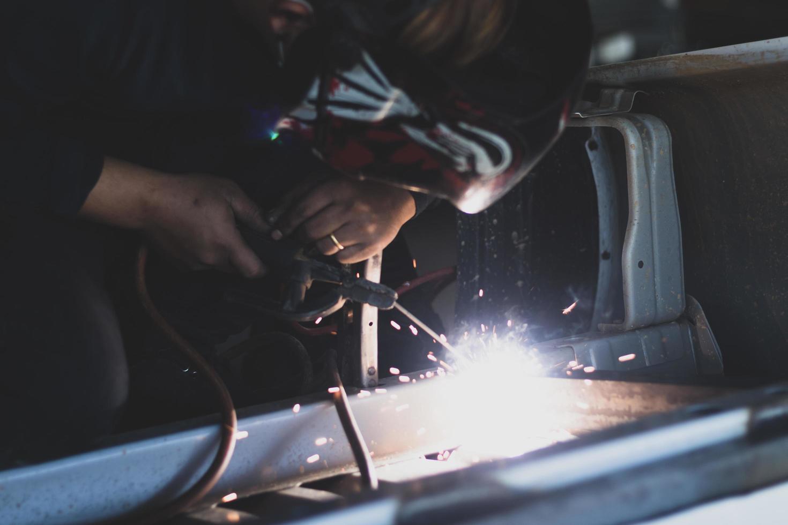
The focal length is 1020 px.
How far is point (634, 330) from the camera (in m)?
1.24
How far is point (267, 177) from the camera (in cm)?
115.7
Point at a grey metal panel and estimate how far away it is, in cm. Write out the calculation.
Position in the image: (648, 224)
Edge pixels: (639, 115), (656, 323)
Span in pixels = sqrt((656 - 639)**2 + (323 - 115)**2) = 209 px
True span ~ 25.3 cm
Depth = focal length * true span / span in pixels = 1020 * 25.3 / 209 = 123.5 cm
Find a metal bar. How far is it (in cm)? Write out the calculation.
Position in the image: (370, 329)
Edge pixels: (366, 387), (374, 255)
Span in pixels = sqrt((374 - 366)**2 + (387 - 255)**2) = 132 px
True span ~ 13.9 cm
Depth = focal length * true span / span in pixels = 1020 * 13.9 / 132 = 107.4 cm
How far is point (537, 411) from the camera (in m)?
1.06
